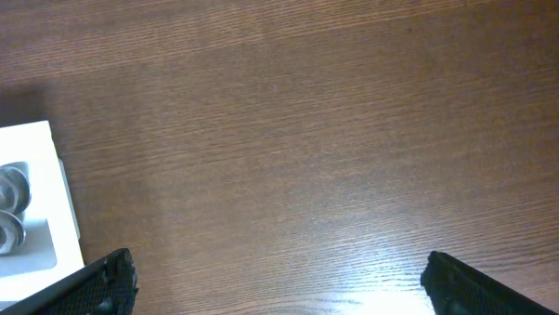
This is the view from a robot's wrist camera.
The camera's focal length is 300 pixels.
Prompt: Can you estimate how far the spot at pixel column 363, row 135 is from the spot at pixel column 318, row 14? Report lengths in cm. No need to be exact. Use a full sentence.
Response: Measured point to point, the spot at pixel column 318, row 14 and the spot at pixel column 363, row 135 are 12 cm apart.

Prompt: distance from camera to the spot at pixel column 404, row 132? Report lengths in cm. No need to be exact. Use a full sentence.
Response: Along the camera's viewing axis, the spot at pixel column 404, row 132 is 30 cm out.

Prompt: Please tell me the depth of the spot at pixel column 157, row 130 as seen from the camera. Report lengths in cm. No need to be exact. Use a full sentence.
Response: The estimated depth of the spot at pixel column 157, row 130 from the camera is 29 cm.

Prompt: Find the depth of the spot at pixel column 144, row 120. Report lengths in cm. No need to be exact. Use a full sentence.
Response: In this image, the depth of the spot at pixel column 144, row 120 is roughly 29 cm.

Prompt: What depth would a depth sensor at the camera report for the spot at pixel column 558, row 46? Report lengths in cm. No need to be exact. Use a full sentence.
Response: The distance from the camera to the spot at pixel column 558, row 46 is 30 cm.

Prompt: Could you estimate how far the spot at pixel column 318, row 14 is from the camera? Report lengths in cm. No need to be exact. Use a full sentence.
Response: The distance between the lens and the spot at pixel column 318, row 14 is 29 cm.

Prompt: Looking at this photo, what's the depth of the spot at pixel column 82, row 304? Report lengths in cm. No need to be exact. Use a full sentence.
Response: The distance from the camera to the spot at pixel column 82, row 304 is 7 cm.

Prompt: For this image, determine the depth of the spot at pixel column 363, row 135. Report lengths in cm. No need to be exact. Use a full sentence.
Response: In camera coordinates, the spot at pixel column 363, row 135 has a depth of 30 cm.

